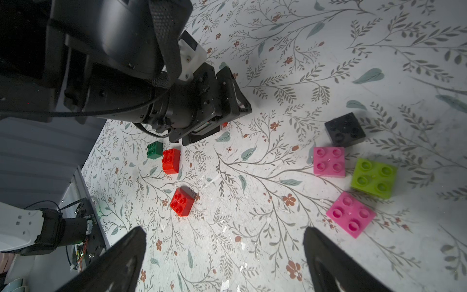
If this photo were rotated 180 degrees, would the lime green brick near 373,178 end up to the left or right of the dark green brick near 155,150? left
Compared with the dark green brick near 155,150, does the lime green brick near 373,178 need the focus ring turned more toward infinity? no
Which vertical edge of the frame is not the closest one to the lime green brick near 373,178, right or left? left
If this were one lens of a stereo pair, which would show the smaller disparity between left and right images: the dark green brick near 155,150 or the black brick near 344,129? the dark green brick
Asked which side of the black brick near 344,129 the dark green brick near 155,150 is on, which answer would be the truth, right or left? left
